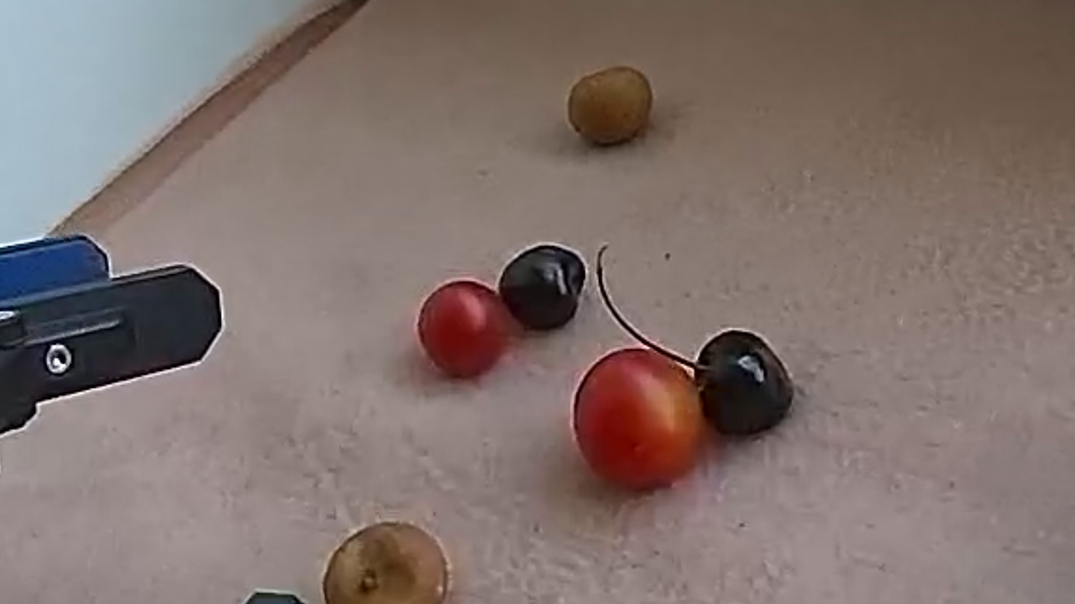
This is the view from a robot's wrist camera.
If someone said the brown fruit @ (385, 584) is to the right of the red cherry @ (635, 413) in this photo, would they be wrong? Return JSON.
Answer: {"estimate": "yes"}
If the brown fruit @ (385, 584) should be pushed toward the red cherry @ (635, 413), do the fingers go on its left or right side in the camera image? Return JSON.
Answer: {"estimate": "left"}
